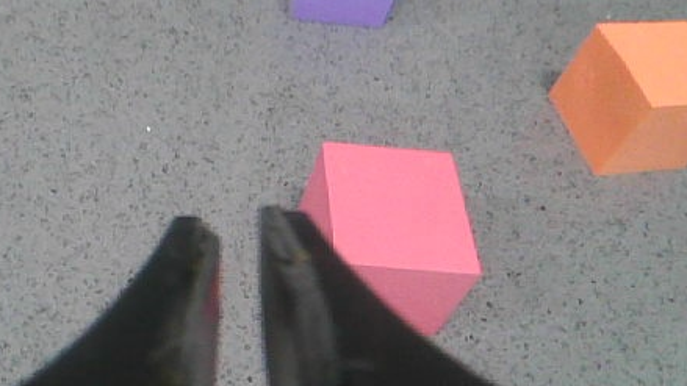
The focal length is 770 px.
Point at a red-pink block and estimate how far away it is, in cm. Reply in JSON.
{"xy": [387, 205], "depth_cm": 32.3}
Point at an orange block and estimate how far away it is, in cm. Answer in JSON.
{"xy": [645, 92], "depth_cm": 39.4}
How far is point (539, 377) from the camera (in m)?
0.347
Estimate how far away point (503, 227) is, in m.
0.400
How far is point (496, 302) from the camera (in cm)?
37.0
